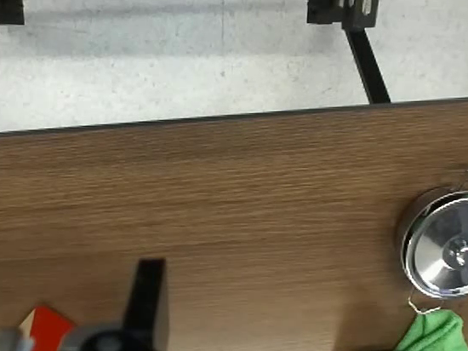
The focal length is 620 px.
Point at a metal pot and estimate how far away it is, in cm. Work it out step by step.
Pixel: (455, 228)
Opposite edges: (445, 185), (467, 294)
Size in pixels = √((467 − 445)² + (294 − 185)²) = 111 px
Physical size ≈ 9.8 cm
Depth = focal length × physical size ÷ size in pixels = 620 × 9.8 ÷ 111 = 54.7 cm
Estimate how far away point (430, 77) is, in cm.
134.0
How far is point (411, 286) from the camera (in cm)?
58.3
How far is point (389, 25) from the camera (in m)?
1.28
